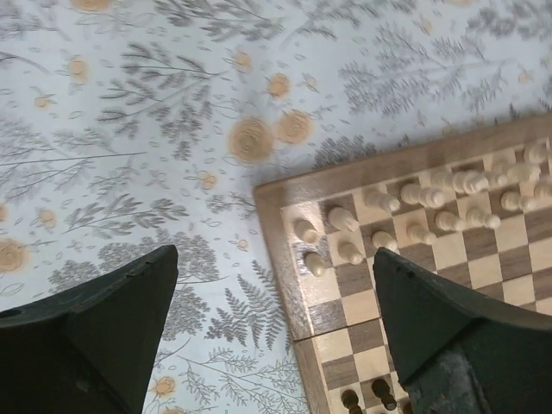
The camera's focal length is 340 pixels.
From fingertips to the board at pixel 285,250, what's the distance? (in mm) approx 143 mm
